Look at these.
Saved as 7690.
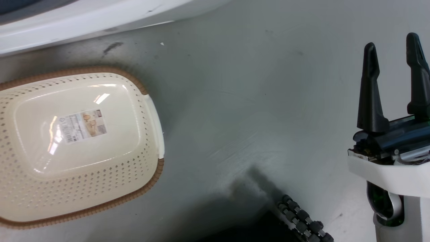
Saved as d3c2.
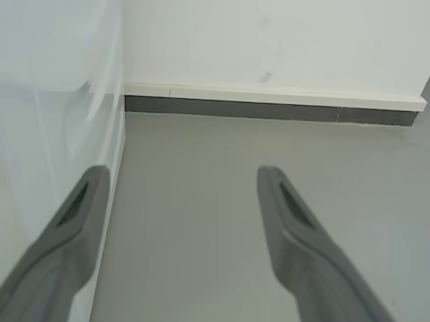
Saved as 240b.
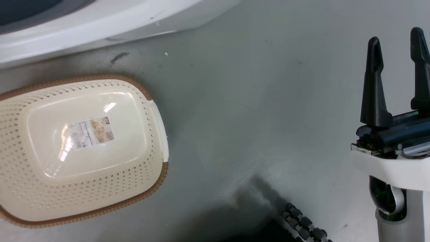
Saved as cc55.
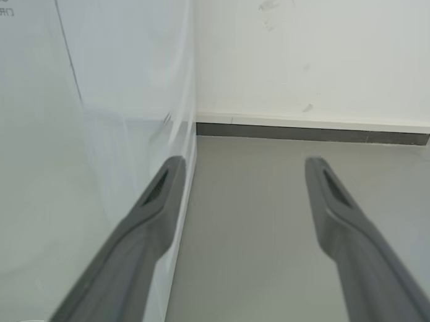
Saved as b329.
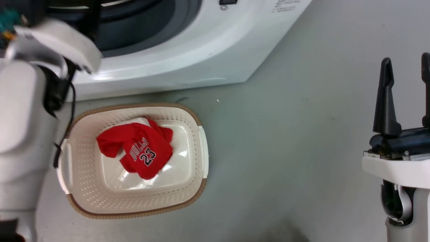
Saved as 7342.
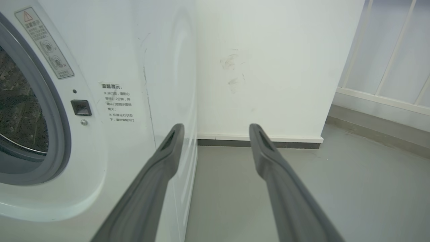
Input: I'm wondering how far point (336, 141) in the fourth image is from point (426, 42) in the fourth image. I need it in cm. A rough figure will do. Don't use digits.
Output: thirty-four centimetres
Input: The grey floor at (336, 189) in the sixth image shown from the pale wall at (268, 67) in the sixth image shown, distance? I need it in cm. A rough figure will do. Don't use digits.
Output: sixty-one centimetres
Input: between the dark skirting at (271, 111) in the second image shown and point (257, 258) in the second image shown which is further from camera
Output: the dark skirting at (271, 111) in the second image shown
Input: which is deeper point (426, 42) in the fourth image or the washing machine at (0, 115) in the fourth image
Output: point (426, 42) in the fourth image
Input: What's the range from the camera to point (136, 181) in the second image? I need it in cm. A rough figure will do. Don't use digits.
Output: seventy-one centimetres
